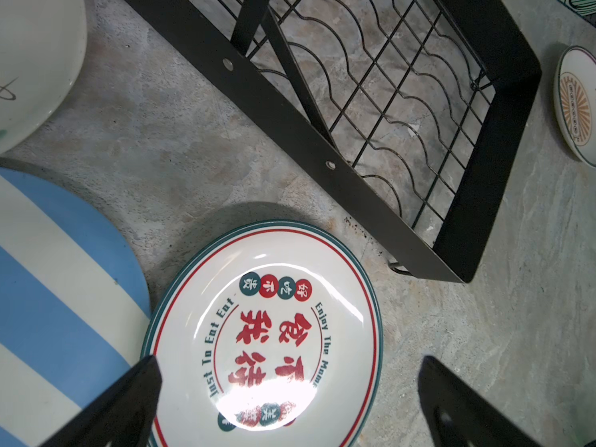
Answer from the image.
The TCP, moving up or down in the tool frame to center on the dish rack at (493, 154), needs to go 0.010 m up.
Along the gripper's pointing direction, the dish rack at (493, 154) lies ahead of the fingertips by 0.227 m.
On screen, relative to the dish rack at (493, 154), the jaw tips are lower.
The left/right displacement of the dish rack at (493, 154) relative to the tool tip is 0.229 m to the right.
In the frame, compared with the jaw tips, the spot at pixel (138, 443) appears lower.
